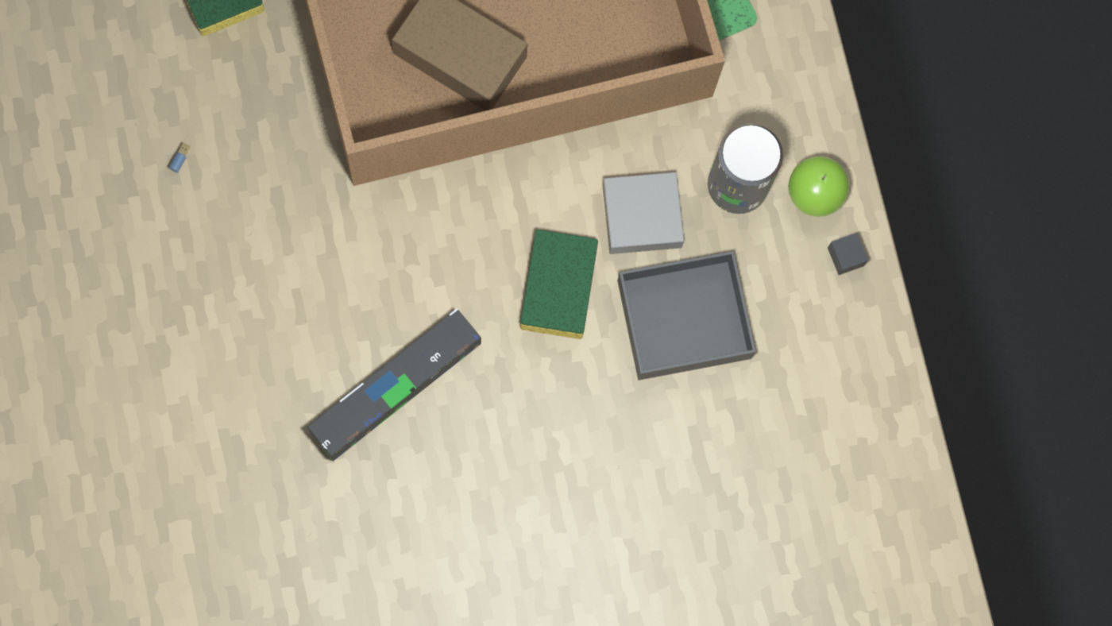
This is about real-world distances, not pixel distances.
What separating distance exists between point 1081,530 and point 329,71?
4.232 ft

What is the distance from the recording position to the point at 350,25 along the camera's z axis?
239.2 centimetres

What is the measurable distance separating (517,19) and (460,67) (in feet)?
0.35

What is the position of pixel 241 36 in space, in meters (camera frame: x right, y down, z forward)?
(-0.340, -0.299, 2.388)

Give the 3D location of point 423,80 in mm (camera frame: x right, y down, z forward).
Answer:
(-143, -251, 2382)

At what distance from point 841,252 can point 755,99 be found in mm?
197

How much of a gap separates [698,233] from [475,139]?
0.855 ft

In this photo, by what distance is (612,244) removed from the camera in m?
2.32

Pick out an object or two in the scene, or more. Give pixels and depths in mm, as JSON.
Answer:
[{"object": "block", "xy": [847, 253], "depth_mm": 2334}, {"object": "can", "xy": [744, 168], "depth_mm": 2250}]

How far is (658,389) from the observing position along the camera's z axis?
2.32m

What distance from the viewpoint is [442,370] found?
2296 millimetres

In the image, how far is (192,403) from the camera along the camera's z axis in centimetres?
230.1

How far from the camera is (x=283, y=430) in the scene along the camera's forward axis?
7.543ft

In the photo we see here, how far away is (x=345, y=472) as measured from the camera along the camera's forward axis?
2292 millimetres

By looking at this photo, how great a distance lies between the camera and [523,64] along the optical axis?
2390mm
